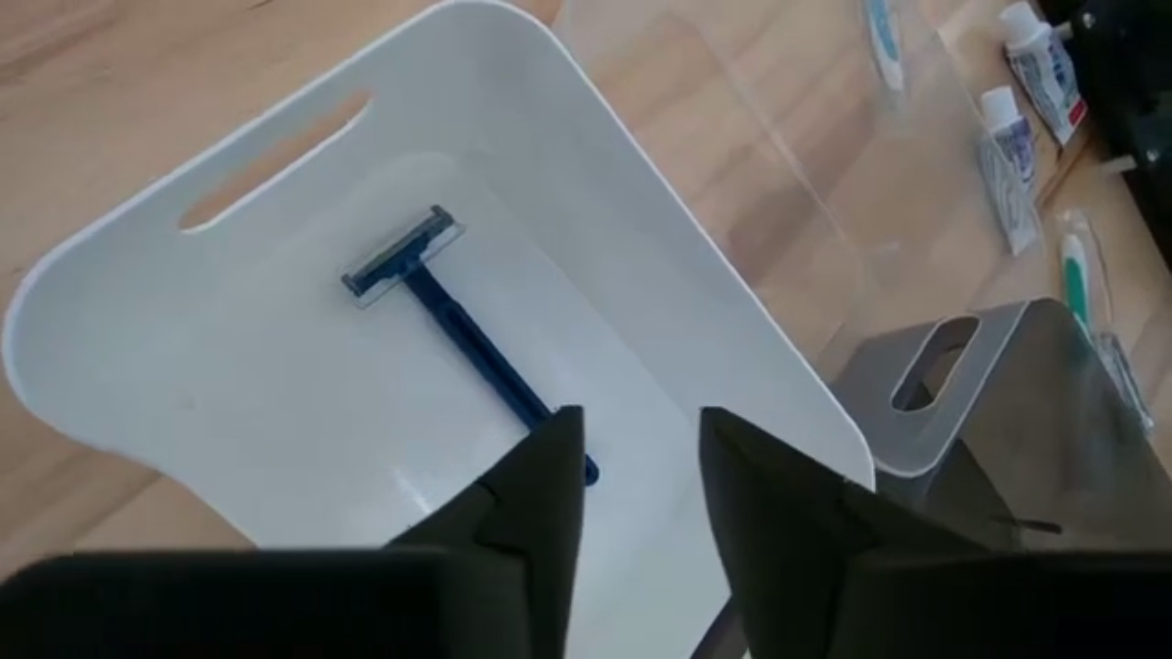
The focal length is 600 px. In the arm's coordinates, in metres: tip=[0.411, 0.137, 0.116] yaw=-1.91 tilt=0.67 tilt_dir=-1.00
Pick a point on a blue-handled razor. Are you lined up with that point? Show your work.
Blue-handled razor: pixel (466, 339)
Going straight down, the gripper lands at: (479, 436)
Gap right in the picture ~ -0.008 m
Gap up in the picture ~ 0.034 m
Picture right, in the arm's axes = (cos(yaw), sin(yaw)) = (cos(-1.91), sin(-1.91)) = (-0.333, -0.943)
Picture up, in the arm's axes = (-sin(yaw), cos(yaw)) = (0.943, -0.333)
Move = gap right * picture right + gap up * picture up = -0.008 * (-0.333, -0.943) + 0.034 * (0.943, -0.333) = (0.035, -0.004) m
New position = tip + move = (0.411, 0.137) + (0.035, -0.004) = (0.446, 0.133) m
Distance to move = sqrt(0.035**2 + (-0.004)**2) = 0.035 m
Lined up (within 0.02 m)? 0.035 >= 0.02, so no
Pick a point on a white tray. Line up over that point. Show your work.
White tray: pixel (548, 110)
Going straight down, the gripper lands at: (479, 436)
Gap right in the picture ~ 0.000 m
Gap up in the picture ~ 0.093 m
Picture right, in the arm's axes = (cos(yaw), sin(yaw)) = (cos(-1.91), sin(-1.91)) = (-0.333, -0.943)
Picture up, in the arm's axes = (-sin(yaw), cos(yaw)) = (0.943, -0.333)
Move = gap right * picture right + gap up * picture up = 0.000 * (-0.333, -0.943) + 0.093 * (0.943, -0.333) = (0.088, -0.031) m
New position = tip + move = (0.411, 0.137) + (0.088, -0.031) = (0.499, 0.106) m
Distance to move = sqrt(0.088**2 + (-0.031)**2) = 0.093 m
Lined up before moving (within 0.02 m)? 0.093 >= 0.02, so no
